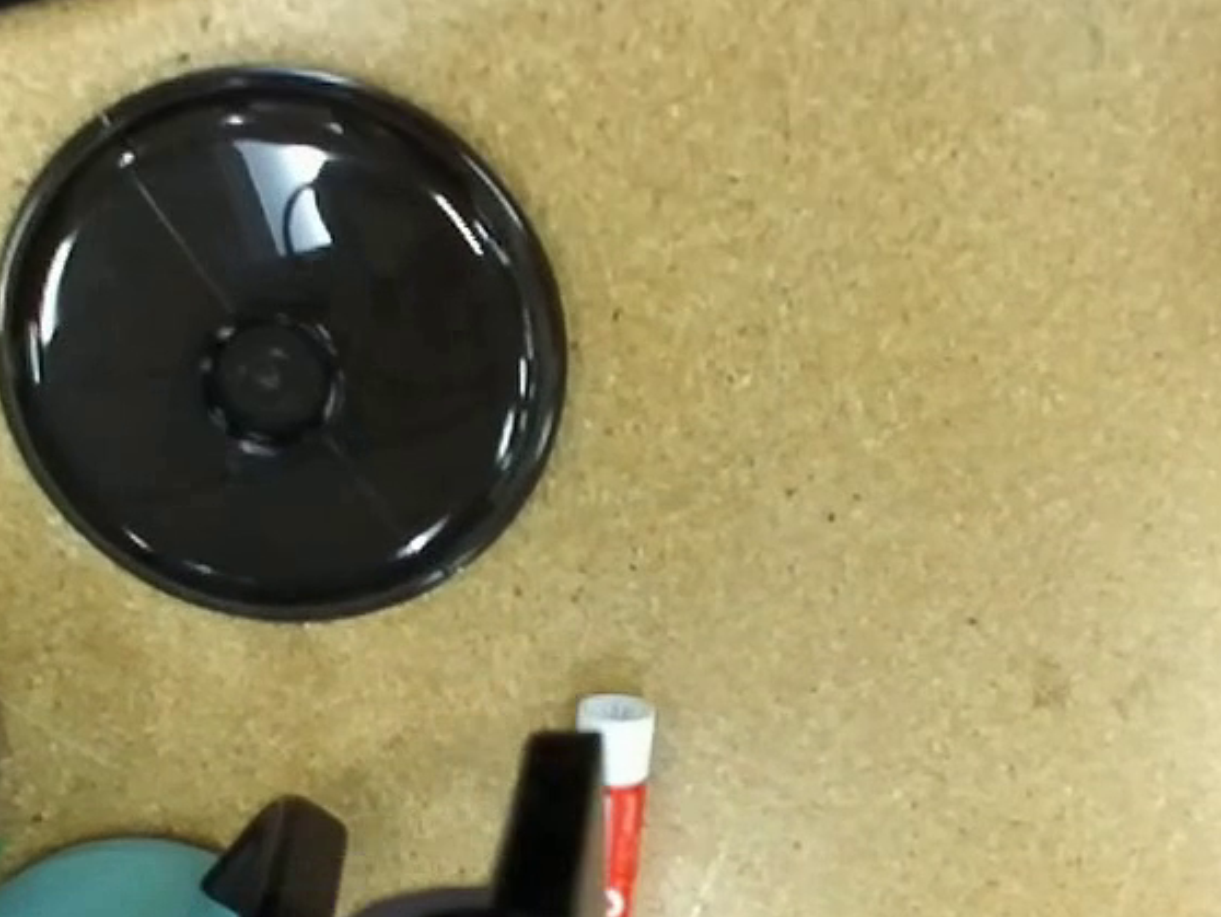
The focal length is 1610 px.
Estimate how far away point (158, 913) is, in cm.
34.6
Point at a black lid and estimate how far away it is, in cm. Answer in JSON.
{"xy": [278, 344], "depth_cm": 34.0}
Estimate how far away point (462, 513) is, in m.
0.369
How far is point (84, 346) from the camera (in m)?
0.345
